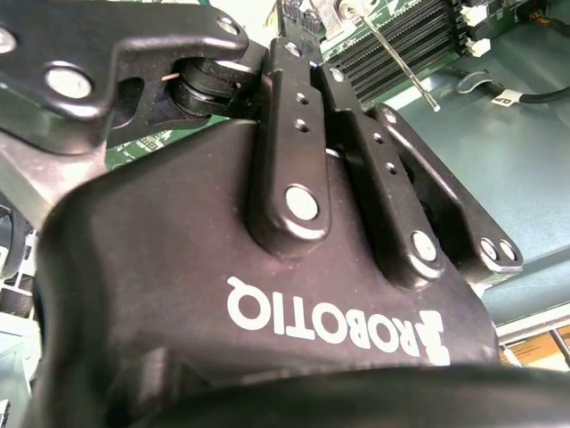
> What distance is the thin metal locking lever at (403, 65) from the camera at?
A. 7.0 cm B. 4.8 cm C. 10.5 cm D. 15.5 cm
D
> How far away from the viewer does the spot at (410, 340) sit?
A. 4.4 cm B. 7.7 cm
B
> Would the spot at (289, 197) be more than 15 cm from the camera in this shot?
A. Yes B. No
B
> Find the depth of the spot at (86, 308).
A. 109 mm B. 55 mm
B
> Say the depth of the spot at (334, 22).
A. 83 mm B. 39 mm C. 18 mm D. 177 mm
D
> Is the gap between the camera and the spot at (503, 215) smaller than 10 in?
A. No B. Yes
B
